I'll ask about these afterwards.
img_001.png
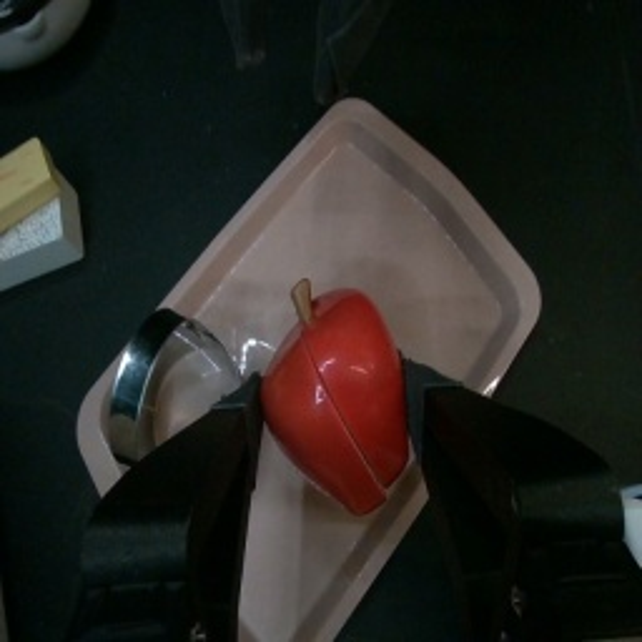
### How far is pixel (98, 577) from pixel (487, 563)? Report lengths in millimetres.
91 millimeters

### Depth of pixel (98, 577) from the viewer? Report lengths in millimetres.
68 millimeters

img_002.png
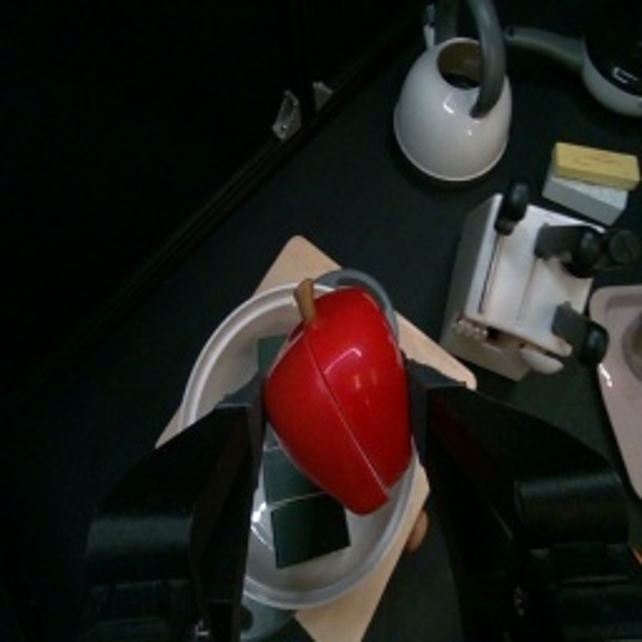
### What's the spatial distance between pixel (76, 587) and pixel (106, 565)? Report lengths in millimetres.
314 millimeters

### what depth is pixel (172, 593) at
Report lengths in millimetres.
69 millimeters

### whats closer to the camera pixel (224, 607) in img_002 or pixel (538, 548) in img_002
pixel (538, 548) in img_002

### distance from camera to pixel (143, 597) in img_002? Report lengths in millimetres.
68 millimeters

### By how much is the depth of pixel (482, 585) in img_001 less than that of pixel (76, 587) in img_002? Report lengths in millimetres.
209 millimeters

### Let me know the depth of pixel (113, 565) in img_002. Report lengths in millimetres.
68 millimeters

